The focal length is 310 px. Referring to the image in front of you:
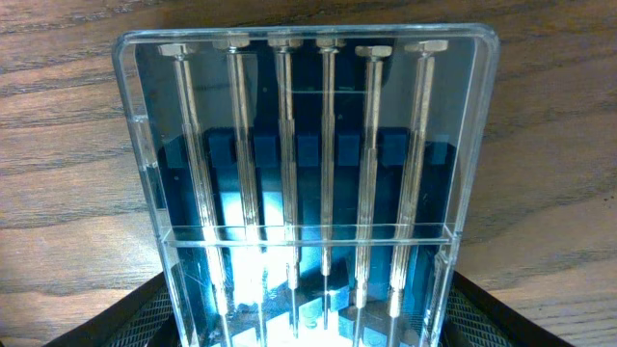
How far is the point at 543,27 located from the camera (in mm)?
69

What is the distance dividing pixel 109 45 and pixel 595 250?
14.4 cm

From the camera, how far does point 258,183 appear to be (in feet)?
0.22

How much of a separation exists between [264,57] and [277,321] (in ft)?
0.21

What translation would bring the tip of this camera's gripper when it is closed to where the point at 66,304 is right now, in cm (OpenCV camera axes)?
(-8.1, 1.0, 1.0)

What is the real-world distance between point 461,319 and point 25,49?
0.12m

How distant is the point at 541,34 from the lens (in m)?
0.07

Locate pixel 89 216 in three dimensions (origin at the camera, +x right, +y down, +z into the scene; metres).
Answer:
(-0.063, 0.013, 0.090)

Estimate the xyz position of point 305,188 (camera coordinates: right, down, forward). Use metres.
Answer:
(0.000, 0.003, 0.067)

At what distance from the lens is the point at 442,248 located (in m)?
0.07

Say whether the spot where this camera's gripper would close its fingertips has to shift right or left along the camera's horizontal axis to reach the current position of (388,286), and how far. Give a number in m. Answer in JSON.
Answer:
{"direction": "right", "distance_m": 0.020}

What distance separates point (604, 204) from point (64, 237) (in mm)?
157

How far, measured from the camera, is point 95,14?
2.72 inches

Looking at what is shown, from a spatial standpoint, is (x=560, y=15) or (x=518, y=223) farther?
(x=518, y=223)

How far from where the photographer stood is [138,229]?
0.09 meters

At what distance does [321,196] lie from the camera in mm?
67

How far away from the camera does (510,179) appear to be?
3.31 inches

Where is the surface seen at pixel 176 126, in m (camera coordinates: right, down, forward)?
(-0.027, -0.009, 0.065)

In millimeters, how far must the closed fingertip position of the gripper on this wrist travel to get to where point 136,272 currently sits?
54

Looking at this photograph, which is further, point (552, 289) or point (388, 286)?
point (552, 289)

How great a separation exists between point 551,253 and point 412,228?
0.06 m

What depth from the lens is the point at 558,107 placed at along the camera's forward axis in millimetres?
76

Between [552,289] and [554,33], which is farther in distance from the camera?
[552,289]
